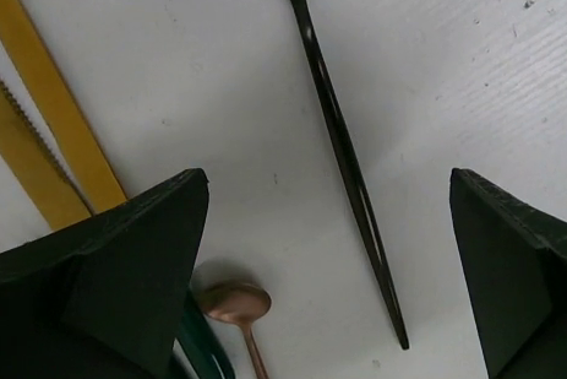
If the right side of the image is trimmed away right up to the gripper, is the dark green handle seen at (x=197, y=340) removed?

no

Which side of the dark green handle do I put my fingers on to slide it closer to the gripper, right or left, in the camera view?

left

